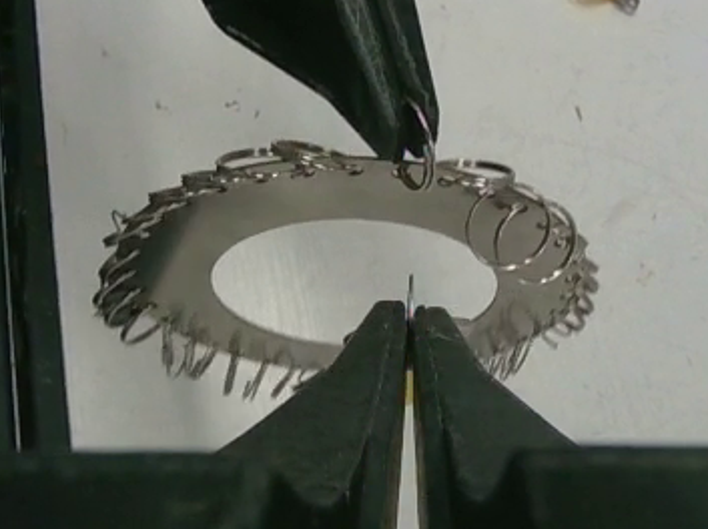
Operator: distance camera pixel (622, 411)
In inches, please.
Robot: 18.1 inches
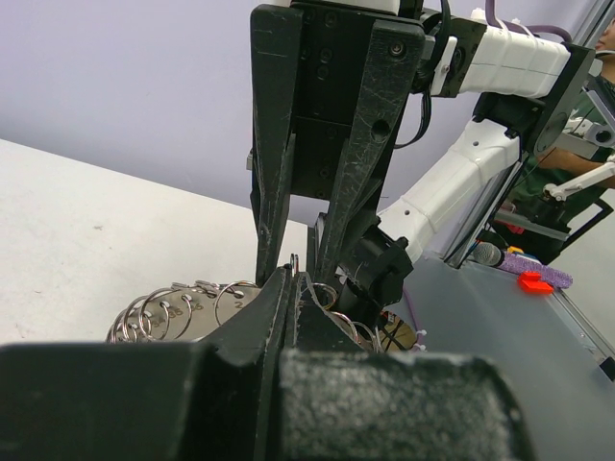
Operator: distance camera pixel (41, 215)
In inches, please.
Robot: 20.9 inches
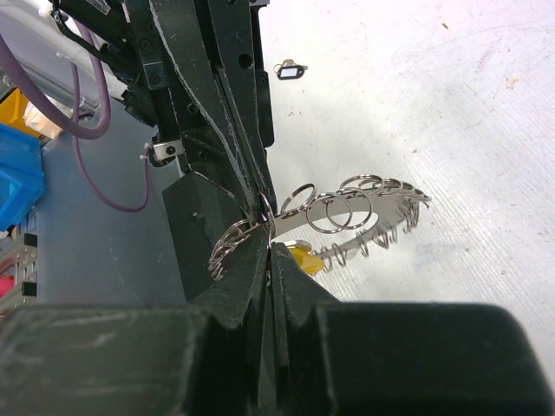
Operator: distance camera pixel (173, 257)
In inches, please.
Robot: 21.7 inches
